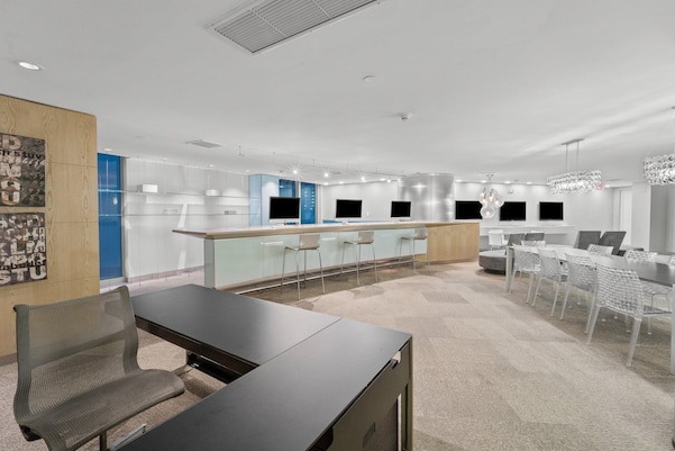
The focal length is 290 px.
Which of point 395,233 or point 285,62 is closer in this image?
point 285,62

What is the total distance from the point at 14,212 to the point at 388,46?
12.4 feet

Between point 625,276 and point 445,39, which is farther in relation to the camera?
point 625,276

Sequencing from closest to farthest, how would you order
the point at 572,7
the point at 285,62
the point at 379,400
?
the point at 379,400, the point at 572,7, the point at 285,62

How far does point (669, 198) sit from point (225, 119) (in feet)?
43.1

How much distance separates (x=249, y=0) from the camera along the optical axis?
5.44 ft

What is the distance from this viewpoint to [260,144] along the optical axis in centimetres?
516

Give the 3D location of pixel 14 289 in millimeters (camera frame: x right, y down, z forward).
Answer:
(-3205, 631, 2944)

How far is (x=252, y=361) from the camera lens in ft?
4.15

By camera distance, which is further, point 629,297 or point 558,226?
point 558,226

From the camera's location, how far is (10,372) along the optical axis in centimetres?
272

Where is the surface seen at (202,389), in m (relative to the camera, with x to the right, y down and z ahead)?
(-1.07, 1.30, 2.36)

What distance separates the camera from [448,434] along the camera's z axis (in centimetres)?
191

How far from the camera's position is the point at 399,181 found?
378 inches

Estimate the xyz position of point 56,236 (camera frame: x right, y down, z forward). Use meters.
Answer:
(-3.00, 0.12, 3.17)

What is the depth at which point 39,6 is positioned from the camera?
168cm

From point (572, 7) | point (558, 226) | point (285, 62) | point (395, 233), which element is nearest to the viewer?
point (572, 7)

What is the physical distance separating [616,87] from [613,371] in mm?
2643

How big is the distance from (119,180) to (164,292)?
5.51 meters

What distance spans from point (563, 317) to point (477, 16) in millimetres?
4018

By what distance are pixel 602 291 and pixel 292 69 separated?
12.4ft

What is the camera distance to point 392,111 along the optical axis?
11.7 feet

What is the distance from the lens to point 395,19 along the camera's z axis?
1.82 metres
